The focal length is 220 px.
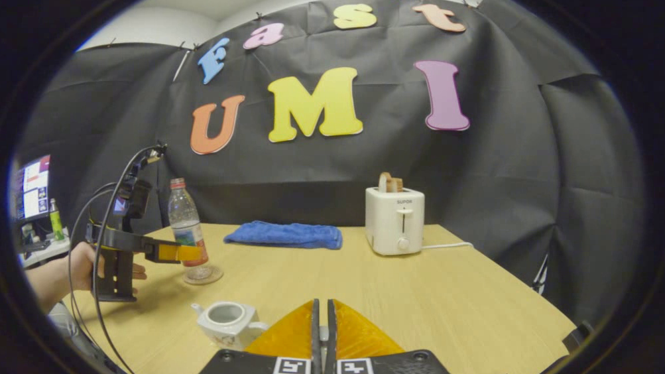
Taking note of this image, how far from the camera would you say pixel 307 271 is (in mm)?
406

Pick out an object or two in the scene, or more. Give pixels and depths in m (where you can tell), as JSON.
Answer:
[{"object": "bottle", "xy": [184, 219], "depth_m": 0.312}, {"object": "monitor", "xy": [35, 186]}, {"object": "folded blue cloth", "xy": [286, 234], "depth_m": 0.601}, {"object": "white toaster", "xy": [394, 219], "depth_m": 0.461}, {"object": "white teapot", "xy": [227, 322]}]

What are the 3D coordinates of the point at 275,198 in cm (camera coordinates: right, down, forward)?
(-21.2, 4.7, 76.9)

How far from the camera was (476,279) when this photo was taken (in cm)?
30.0

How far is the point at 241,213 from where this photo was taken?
31.56 inches

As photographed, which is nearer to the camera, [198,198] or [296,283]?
[296,283]

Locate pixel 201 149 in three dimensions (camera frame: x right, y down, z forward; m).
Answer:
(-0.606, -0.215, 0.842)

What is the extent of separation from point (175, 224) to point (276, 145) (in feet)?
1.747

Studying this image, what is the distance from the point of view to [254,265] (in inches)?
16.76

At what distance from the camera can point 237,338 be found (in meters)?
0.138

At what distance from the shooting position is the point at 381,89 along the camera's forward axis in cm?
65.3

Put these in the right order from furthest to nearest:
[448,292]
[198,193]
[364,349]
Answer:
1. [198,193]
2. [448,292]
3. [364,349]

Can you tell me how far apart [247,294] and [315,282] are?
0.129m

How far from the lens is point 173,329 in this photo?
164mm

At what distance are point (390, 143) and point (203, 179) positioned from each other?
0.792 m

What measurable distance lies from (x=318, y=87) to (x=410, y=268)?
2.389 feet

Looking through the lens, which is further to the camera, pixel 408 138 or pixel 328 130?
pixel 328 130

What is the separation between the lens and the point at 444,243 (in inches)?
20.24
